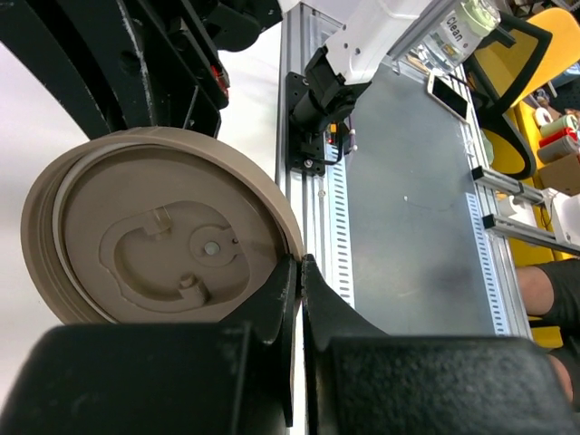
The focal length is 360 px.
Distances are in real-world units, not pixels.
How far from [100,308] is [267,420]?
13.7 centimetres

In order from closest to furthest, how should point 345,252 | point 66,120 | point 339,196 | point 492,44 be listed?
point 66,120
point 345,252
point 339,196
point 492,44

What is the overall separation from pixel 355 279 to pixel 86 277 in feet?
1.43

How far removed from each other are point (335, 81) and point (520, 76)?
1.30 metres

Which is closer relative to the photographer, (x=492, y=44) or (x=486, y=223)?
(x=486, y=223)

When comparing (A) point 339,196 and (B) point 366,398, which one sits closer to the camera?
(B) point 366,398

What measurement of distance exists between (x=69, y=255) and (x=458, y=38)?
95.9 centimetres

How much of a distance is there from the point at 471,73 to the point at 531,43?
12.21 inches

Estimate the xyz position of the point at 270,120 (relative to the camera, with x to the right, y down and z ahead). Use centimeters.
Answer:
(-3.9, -16.0, 57.8)

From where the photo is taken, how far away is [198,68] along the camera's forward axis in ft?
0.57

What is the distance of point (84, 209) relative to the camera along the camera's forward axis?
14.4cm

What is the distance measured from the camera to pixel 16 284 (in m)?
0.34

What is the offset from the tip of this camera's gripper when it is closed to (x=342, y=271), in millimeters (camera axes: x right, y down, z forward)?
(71, 62, 390)

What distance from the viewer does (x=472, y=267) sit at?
0.71 m

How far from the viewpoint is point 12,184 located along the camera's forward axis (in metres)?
0.36

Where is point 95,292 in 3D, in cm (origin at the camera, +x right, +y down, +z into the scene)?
(-9.2, 3.4, 16.3)

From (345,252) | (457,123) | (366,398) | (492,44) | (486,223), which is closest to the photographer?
(366,398)

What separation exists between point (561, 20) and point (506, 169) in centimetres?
102.1

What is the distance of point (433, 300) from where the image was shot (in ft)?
2.02

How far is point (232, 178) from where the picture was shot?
13.5 cm

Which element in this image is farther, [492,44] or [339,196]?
[492,44]

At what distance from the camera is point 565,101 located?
3609 mm

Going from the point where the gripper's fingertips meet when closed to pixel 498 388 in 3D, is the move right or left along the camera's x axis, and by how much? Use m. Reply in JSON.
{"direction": "right", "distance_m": 0.017}

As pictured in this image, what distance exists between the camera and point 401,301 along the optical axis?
1.899 feet

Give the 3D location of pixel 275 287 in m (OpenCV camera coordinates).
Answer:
(-0.005, 0.020, 0.104)

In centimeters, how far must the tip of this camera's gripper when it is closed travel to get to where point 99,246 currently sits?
8.5

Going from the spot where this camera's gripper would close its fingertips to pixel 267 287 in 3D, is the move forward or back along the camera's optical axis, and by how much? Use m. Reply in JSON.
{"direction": "back", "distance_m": 0.045}
